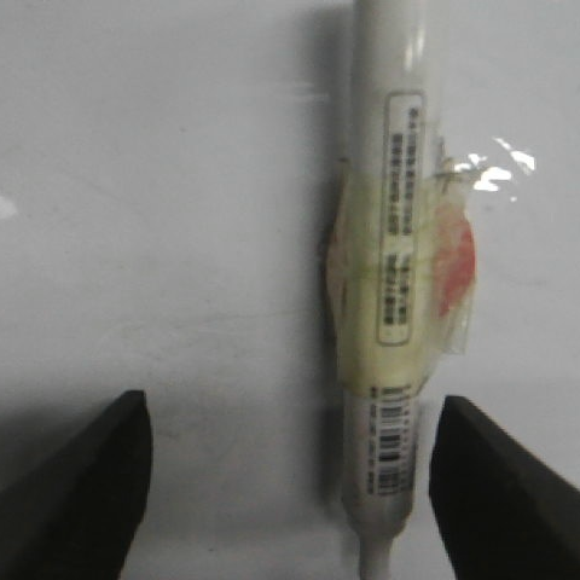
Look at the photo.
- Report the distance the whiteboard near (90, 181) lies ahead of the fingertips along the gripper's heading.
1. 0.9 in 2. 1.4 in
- 1
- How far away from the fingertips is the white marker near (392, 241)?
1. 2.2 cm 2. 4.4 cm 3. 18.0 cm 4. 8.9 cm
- 2
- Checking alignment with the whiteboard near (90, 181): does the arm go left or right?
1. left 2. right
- 1
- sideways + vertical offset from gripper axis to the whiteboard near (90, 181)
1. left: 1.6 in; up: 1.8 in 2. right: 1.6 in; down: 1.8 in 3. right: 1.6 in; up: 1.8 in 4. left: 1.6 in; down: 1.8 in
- 1
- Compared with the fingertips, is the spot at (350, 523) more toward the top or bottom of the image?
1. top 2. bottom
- 2
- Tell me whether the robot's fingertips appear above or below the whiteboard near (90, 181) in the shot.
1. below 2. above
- 1
